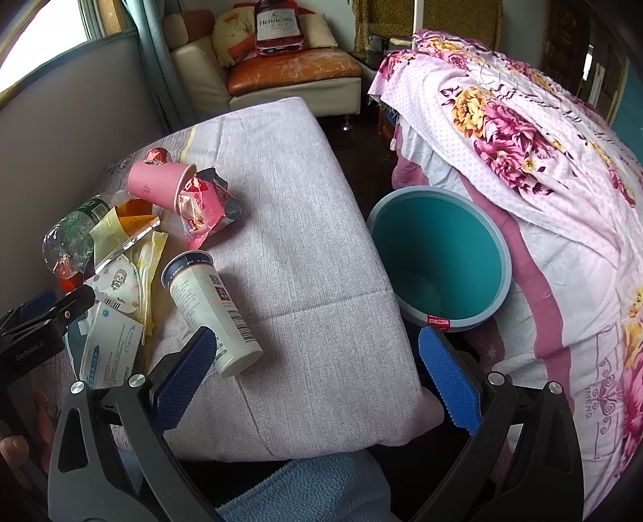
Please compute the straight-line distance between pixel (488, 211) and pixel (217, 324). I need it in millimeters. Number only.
446

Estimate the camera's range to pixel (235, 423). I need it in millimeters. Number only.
169

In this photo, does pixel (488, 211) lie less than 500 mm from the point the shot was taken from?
Yes

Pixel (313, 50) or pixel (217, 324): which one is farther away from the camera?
pixel (313, 50)

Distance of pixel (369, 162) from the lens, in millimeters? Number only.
1116

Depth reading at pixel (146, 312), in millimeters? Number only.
210

